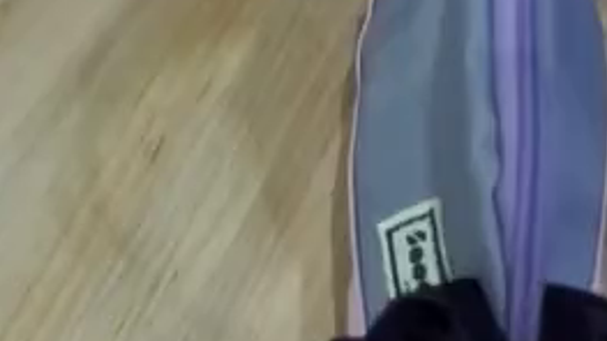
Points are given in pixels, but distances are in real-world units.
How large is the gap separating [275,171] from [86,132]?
0.229ft

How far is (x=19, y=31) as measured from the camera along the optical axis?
327 mm

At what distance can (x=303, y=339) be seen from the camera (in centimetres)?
27.0

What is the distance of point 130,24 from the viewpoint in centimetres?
33.2

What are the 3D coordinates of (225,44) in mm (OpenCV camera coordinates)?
(-30, -48, 329)

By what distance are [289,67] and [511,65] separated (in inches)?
5.85

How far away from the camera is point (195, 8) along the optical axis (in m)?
0.338

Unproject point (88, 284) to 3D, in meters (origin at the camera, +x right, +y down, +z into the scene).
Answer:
(-0.071, 0.038, 0.275)

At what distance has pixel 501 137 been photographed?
18.4 centimetres

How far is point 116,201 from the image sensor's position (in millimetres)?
291

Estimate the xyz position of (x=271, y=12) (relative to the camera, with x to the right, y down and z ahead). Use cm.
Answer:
(-1.3, -6.2, 34.0)

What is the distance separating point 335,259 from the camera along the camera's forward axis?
11.26 inches

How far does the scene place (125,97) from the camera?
0.314 metres

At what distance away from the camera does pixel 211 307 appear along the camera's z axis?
10.78 inches
